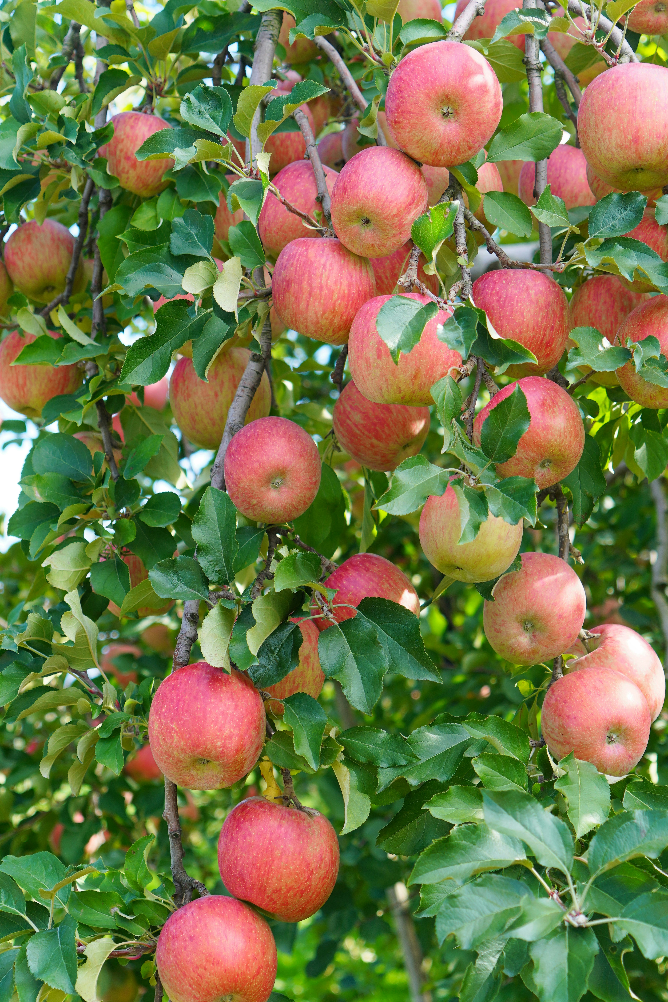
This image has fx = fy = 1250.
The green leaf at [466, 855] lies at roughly 36 in from the camera.
